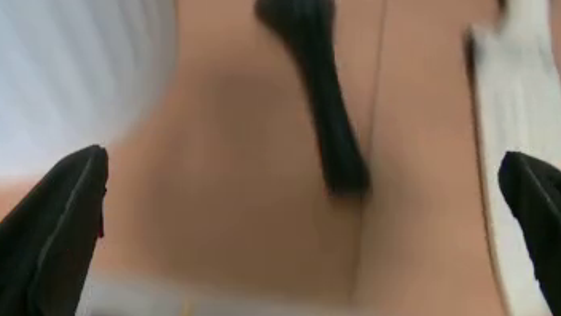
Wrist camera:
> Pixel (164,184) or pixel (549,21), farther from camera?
pixel (549,21)
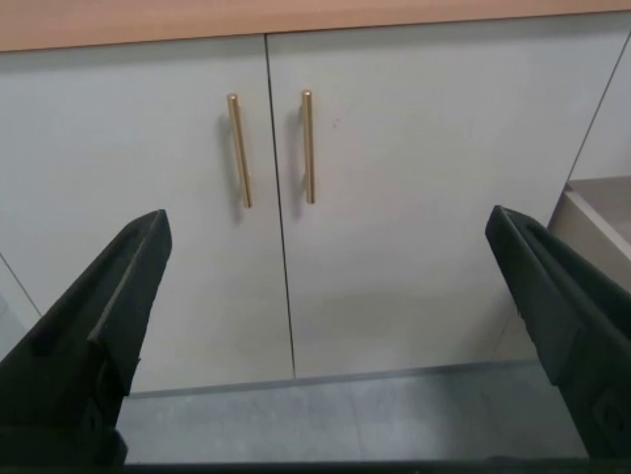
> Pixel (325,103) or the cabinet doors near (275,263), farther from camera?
the cabinet doors near (275,263)
